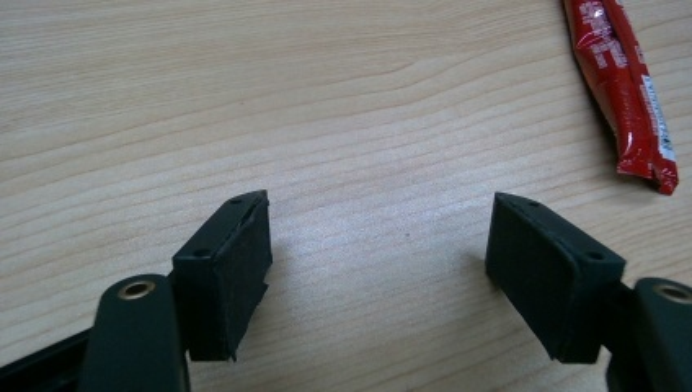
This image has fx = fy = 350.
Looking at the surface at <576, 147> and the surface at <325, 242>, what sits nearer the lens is the surface at <325, 242>.
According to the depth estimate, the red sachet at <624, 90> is 13.0 centimetres from the camera.
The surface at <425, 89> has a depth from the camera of 14.2 centimetres.
